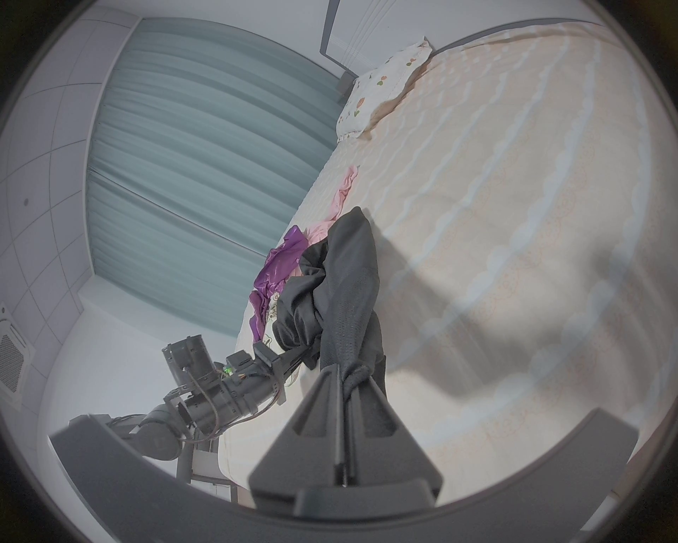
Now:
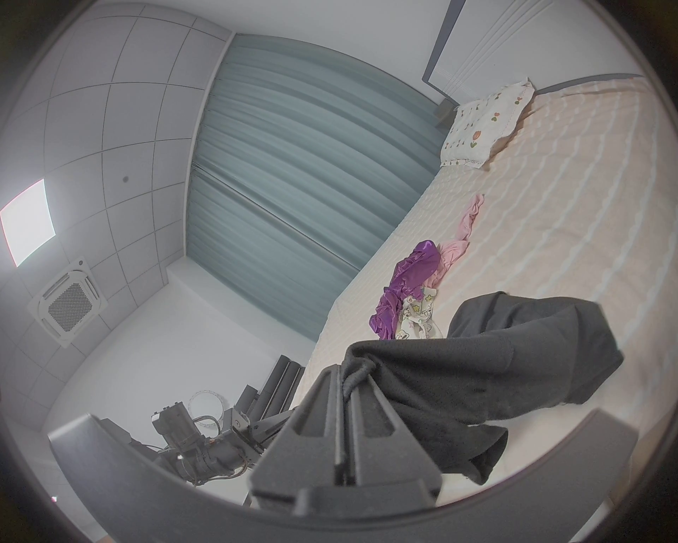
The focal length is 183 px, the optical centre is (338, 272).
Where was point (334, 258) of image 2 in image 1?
[242, 250]
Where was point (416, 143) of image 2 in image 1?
[316, 120]
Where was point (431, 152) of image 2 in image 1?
[331, 128]
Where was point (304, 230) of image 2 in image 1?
[206, 225]
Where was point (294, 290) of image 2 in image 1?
[210, 291]
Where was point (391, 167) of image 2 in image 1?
[290, 146]
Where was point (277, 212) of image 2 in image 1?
[175, 209]
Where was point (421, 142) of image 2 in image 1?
[321, 119]
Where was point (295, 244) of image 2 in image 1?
[199, 242]
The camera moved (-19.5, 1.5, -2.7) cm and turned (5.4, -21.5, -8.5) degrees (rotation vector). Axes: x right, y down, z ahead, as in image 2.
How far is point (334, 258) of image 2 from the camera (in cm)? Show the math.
Same point in image 1: (242, 250)
Lens distortion: too large to triangulate
Estimated depth ≈ 200.6 cm
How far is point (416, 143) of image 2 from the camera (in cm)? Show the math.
Same point in image 1: (316, 120)
Lens distortion: too large to triangulate
Estimated depth ≈ 126.1 cm
